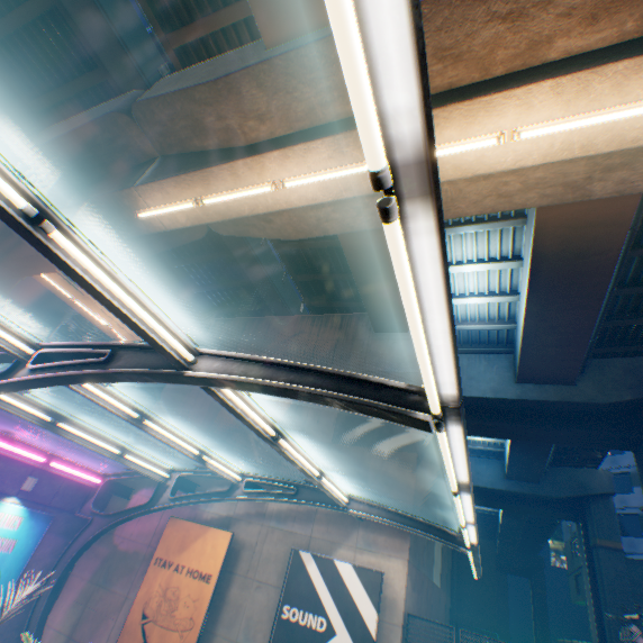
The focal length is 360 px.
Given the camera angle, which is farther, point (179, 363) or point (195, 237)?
point (195, 237)

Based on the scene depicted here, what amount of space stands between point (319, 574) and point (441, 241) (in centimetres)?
1061

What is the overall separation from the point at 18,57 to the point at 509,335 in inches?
789

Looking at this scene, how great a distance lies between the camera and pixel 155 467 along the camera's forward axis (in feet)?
38.6

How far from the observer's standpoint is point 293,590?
9515 millimetres

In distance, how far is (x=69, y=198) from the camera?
11524 mm

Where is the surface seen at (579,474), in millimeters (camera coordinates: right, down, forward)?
(17295, 10333, 24022)

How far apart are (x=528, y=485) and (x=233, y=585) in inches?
869

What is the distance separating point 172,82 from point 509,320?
1427cm

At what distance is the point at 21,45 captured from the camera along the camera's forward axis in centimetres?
1069

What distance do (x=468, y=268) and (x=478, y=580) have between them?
52494 millimetres

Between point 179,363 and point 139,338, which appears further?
point 139,338

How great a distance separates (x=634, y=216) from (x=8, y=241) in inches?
797

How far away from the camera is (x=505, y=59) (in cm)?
645

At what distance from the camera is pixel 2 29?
33.5 ft

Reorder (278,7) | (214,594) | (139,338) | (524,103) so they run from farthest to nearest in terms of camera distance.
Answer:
1. (139,338)
2. (214,594)
3. (278,7)
4. (524,103)

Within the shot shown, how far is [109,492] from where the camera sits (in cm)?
1437

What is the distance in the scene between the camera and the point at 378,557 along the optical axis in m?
10.1

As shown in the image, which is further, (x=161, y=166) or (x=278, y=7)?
(x=161, y=166)

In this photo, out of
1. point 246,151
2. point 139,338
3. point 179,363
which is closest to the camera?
point 179,363

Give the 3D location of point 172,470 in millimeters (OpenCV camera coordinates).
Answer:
(-5155, 5163, 12230)

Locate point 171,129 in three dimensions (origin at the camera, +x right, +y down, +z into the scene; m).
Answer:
(-4.01, -5.09, 9.70)

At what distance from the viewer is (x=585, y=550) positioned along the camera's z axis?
22624 millimetres
